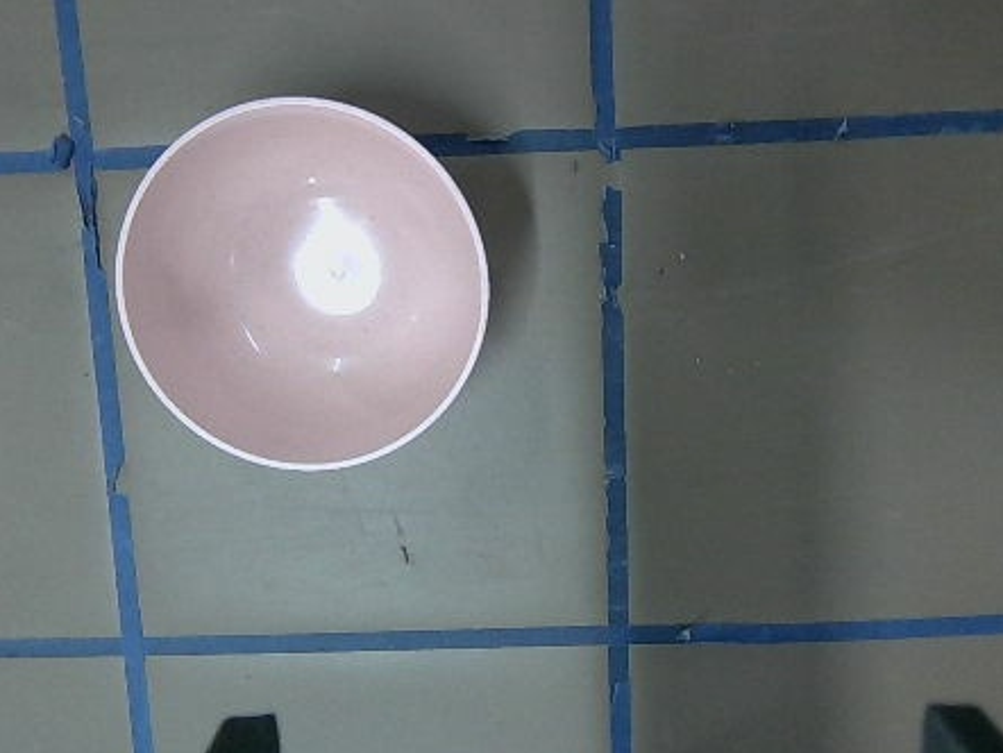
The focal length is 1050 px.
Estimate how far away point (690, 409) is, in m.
0.493
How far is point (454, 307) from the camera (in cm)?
45.4
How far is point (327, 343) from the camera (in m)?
0.484
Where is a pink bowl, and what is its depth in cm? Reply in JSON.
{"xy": [302, 257], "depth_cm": 47.9}
